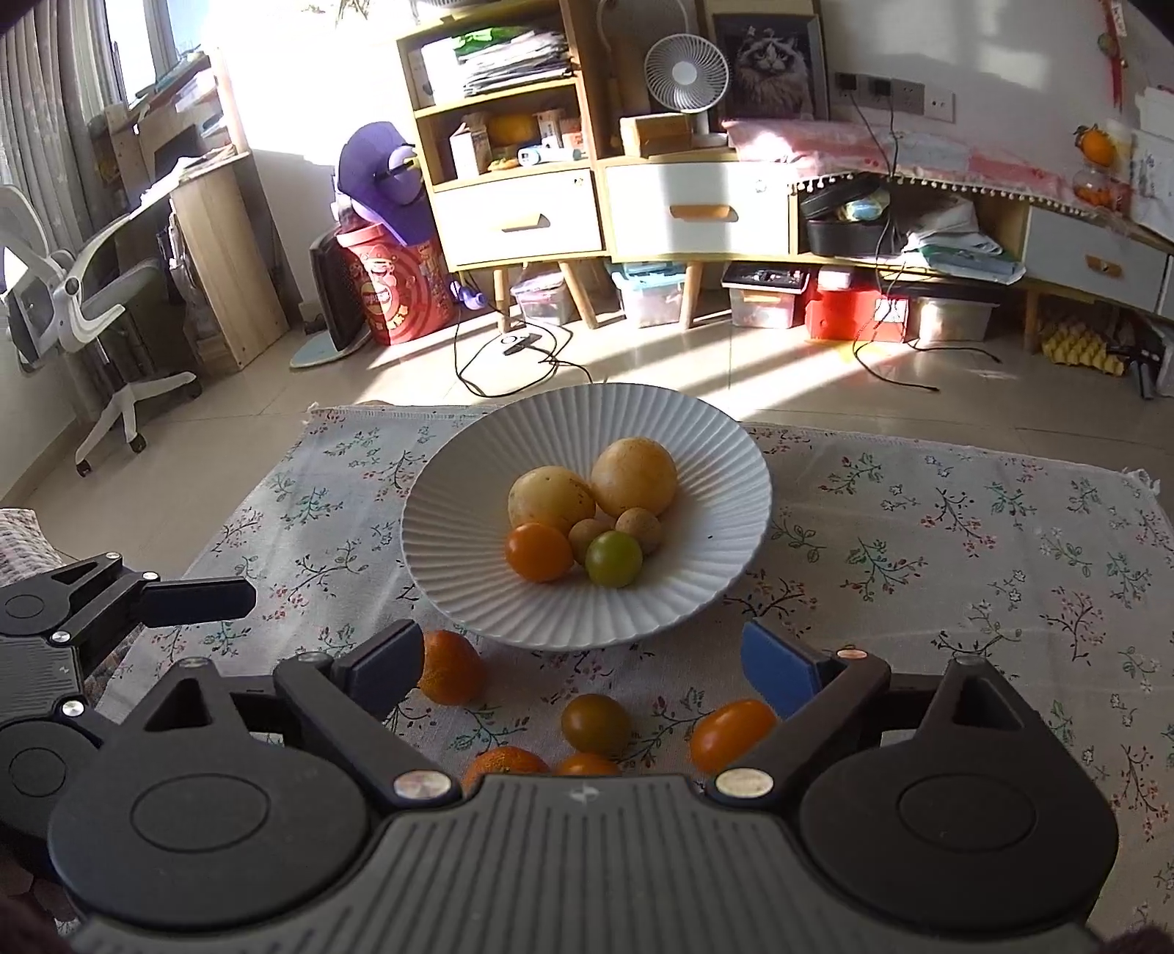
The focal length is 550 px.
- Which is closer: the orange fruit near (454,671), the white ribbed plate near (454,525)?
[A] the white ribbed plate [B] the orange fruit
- [B] the orange fruit
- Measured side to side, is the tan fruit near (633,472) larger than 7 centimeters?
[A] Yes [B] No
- [B] No
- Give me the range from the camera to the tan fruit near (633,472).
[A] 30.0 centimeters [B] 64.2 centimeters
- [A] 30.0 centimeters
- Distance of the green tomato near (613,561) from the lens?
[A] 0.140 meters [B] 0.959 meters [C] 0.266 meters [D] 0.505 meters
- [C] 0.266 meters
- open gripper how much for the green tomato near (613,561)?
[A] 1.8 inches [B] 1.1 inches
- [B] 1.1 inches
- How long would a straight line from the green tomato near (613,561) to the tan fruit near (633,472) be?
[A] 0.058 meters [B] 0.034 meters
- [A] 0.058 meters
